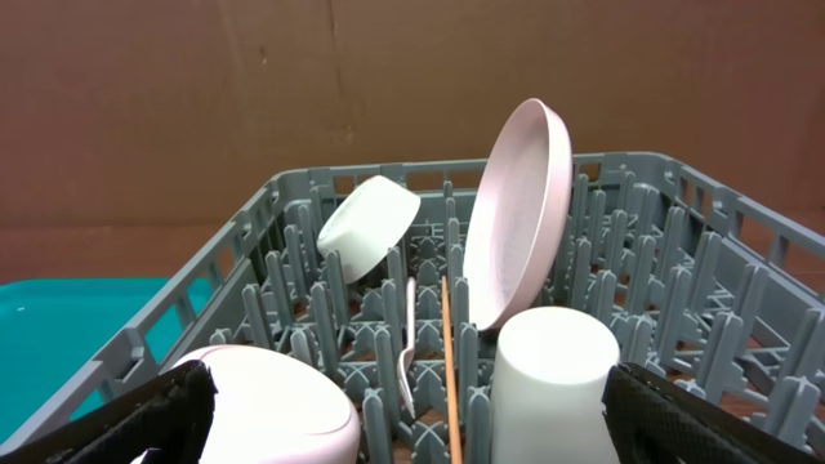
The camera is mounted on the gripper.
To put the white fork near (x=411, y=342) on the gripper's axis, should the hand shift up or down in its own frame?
down
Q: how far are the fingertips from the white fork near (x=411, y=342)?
24.9 cm
